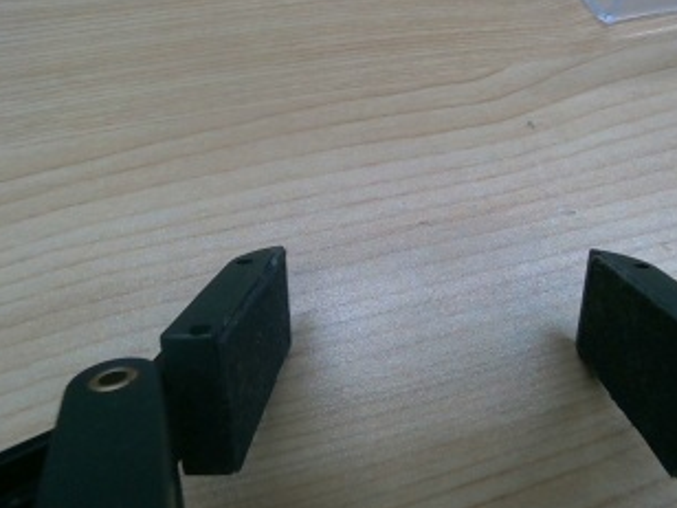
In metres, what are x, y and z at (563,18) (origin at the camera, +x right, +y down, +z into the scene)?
(0.078, -0.081, 0.156)

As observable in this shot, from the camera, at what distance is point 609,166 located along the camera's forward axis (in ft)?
0.406

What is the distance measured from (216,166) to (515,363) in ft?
0.309

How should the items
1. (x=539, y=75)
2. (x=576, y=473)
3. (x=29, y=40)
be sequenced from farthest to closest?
(x=29, y=40)
(x=539, y=75)
(x=576, y=473)

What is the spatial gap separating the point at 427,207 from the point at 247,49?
3.35 inches

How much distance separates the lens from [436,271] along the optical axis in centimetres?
11.4

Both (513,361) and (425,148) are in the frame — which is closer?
(513,361)

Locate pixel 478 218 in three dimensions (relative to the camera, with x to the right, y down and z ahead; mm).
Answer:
(36, -9, 120)

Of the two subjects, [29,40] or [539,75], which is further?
[29,40]

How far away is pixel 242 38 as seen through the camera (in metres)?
0.163

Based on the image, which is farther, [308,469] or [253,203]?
[253,203]

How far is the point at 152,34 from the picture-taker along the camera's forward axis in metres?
0.168

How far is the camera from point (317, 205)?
0.127 meters

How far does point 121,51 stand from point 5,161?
51 millimetres

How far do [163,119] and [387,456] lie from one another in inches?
4.50

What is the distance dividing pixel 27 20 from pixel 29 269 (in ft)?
0.339

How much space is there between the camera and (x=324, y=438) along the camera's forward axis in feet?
0.320

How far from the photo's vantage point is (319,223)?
124 millimetres

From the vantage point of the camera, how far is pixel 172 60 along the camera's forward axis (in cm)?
16.0

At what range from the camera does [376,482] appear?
0.303 ft

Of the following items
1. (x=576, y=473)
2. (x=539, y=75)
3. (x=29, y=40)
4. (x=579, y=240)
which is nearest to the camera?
(x=576, y=473)

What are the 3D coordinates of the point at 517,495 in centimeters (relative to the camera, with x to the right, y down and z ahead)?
(3.5, 4.7, 8.8)

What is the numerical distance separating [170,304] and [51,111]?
0.081 m
